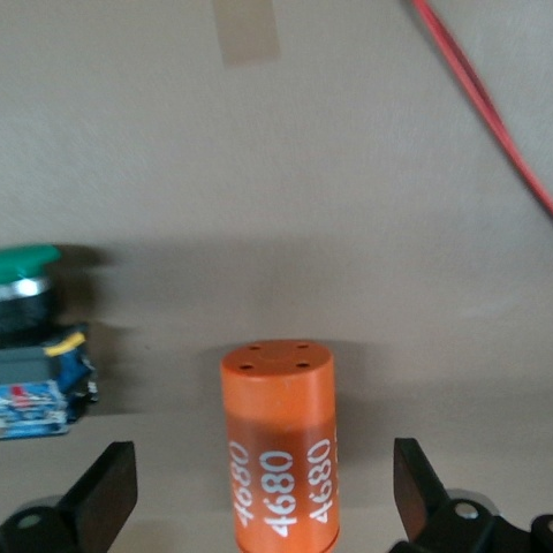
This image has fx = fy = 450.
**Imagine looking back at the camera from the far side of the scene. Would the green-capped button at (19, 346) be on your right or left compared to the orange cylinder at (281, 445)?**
right

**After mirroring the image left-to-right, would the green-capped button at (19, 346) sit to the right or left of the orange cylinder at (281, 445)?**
right

